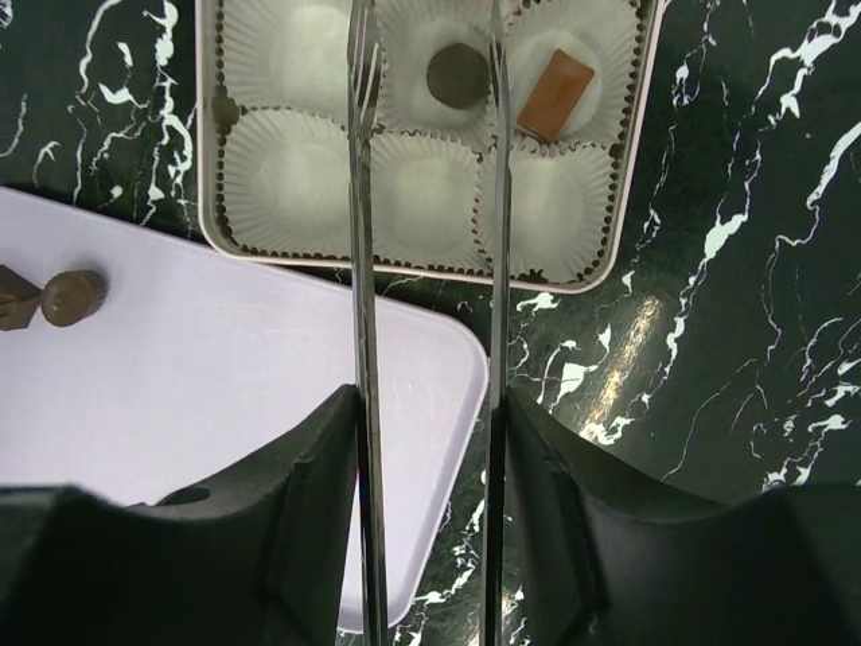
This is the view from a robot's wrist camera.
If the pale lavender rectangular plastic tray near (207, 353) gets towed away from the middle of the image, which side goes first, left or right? Left.
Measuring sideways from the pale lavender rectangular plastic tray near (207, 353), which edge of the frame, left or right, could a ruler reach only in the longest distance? Right.
